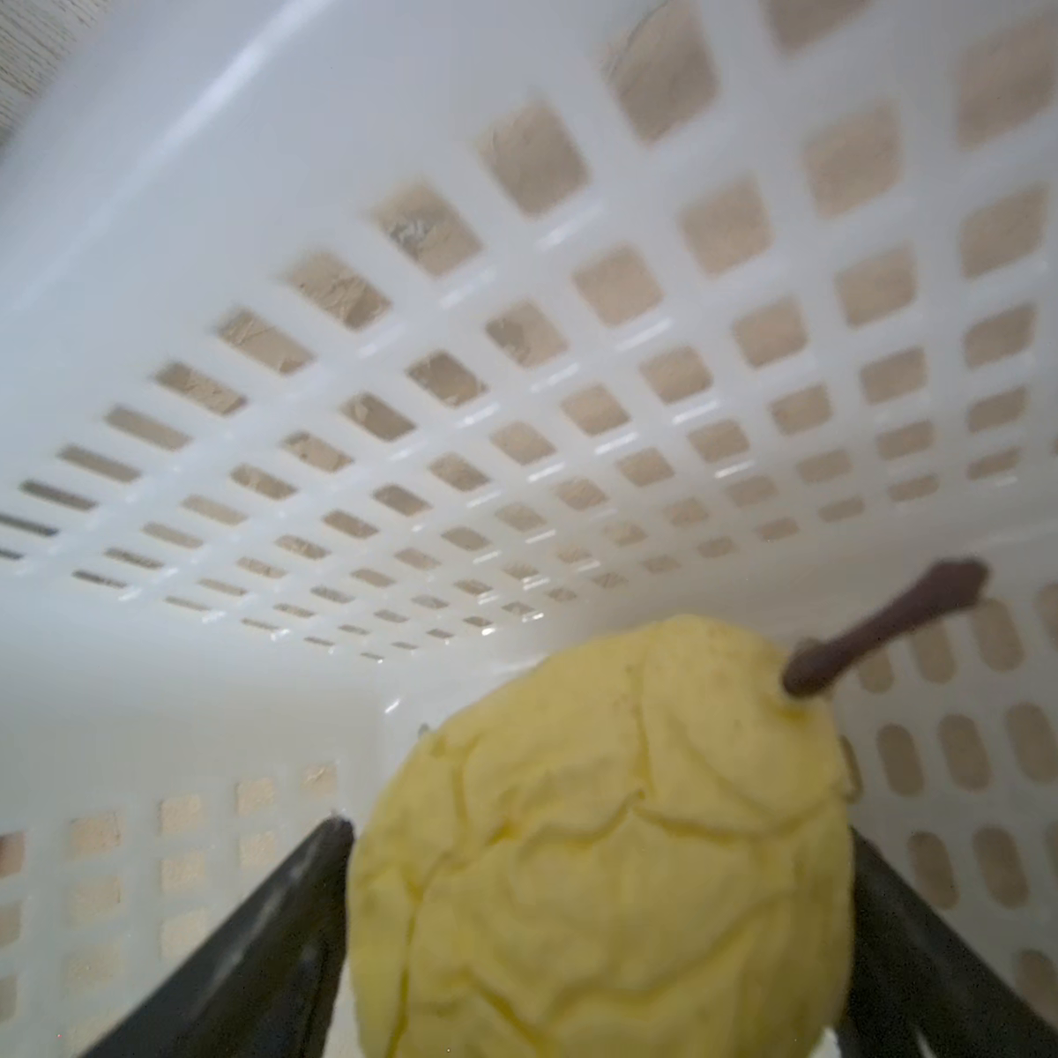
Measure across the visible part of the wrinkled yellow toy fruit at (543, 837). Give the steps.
Actual size ~ 6.2 cm
Edge pixels: (360, 837), (849, 837)
Size in pixels = 849 - 360 = 489 px
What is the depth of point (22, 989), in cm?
10.1
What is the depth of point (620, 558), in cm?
10.4
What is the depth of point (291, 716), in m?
0.140
